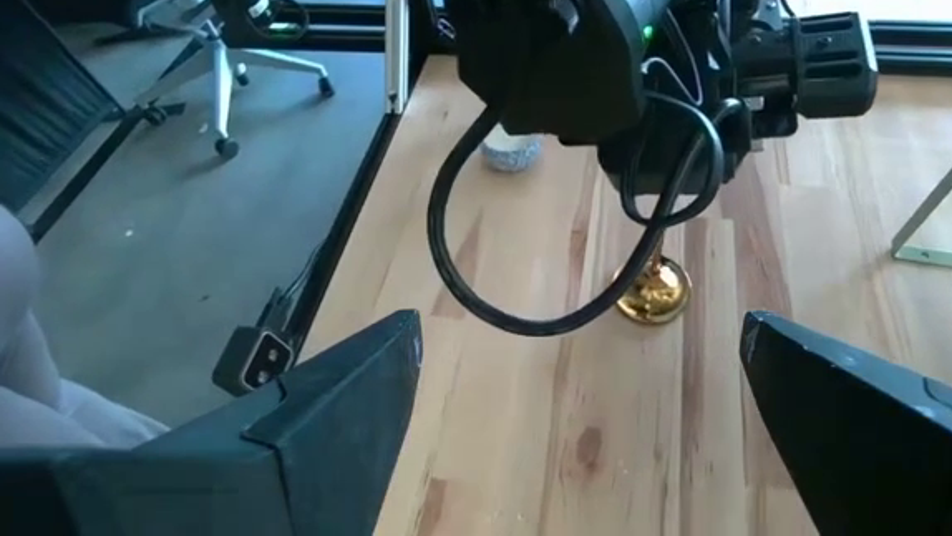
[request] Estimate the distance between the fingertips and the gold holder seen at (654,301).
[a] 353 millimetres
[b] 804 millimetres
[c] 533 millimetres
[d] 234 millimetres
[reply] [a]
